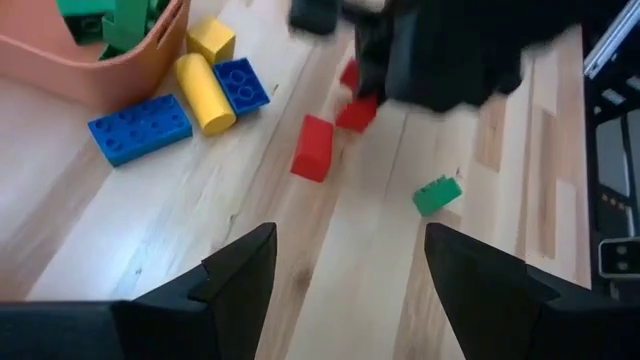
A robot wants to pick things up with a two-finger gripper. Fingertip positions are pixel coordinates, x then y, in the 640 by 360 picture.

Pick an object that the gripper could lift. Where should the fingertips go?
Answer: [[286, 137], [339, 153]]

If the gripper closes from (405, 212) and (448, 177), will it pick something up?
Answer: Yes

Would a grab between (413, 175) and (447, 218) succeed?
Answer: Yes

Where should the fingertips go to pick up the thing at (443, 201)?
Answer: [[417, 177], [442, 216]]

